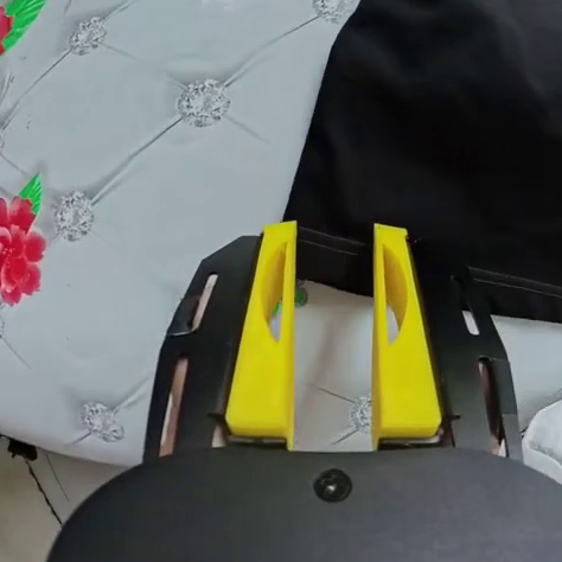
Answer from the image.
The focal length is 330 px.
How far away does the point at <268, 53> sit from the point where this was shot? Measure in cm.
21.5 centimetres
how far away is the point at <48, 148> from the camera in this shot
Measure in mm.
236 millimetres
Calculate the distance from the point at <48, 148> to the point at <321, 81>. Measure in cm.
23.6 centimetres
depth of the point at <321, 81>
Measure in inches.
8.5 inches
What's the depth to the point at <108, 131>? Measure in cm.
23.1 centimetres
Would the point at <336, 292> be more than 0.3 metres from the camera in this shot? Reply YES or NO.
NO
